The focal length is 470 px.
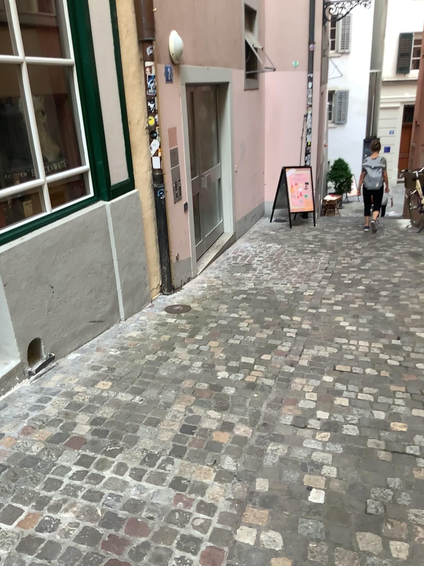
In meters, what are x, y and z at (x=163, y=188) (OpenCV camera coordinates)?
(-0.48, -0.89, 4.70)

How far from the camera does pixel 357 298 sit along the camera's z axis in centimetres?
492

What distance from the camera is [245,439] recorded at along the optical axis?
252cm

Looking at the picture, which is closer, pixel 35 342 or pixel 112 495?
pixel 112 495

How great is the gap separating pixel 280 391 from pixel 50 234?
184 centimetres

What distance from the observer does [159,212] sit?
472 centimetres

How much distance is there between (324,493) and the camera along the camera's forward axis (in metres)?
2.13

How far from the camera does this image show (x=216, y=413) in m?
2.77

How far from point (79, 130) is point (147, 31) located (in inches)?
47.9

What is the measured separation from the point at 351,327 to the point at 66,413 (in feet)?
8.43

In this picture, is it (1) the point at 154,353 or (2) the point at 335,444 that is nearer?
(2) the point at 335,444

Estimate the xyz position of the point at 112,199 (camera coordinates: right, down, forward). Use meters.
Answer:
(-0.82, -0.65, 3.91)

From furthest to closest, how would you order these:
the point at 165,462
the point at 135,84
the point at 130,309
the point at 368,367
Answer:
1. the point at 130,309
2. the point at 135,84
3. the point at 368,367
4. the point at 165,462

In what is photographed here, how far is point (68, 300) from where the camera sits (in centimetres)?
340

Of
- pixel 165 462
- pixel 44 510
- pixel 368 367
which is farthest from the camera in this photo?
pixel 368 367

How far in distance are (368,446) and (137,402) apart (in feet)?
4.41

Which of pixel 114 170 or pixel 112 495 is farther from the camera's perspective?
pixel 114 170

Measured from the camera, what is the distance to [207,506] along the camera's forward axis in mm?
2051

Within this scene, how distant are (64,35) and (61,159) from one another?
0.86 metres

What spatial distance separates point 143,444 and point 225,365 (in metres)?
1.08

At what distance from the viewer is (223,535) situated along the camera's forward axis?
6.29 ft

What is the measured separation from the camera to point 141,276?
448 cm

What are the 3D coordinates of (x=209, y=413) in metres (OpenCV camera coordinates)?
(-0.01, 0.81, 2.76)
